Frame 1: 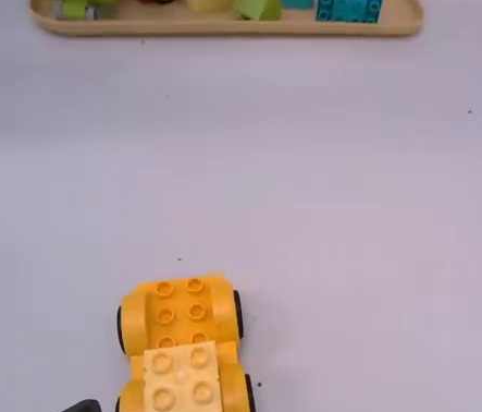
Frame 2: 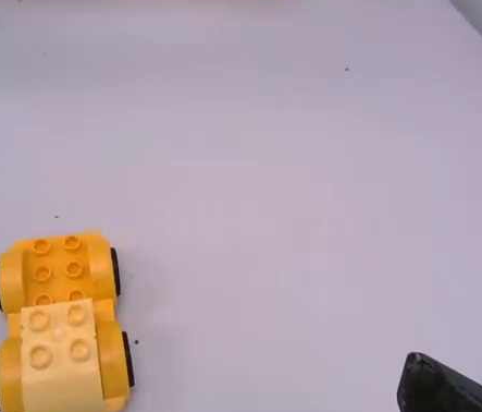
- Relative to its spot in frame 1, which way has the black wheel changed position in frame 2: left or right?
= left
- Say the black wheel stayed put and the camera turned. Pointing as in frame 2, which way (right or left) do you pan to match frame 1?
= left
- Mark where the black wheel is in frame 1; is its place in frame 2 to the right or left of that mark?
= left
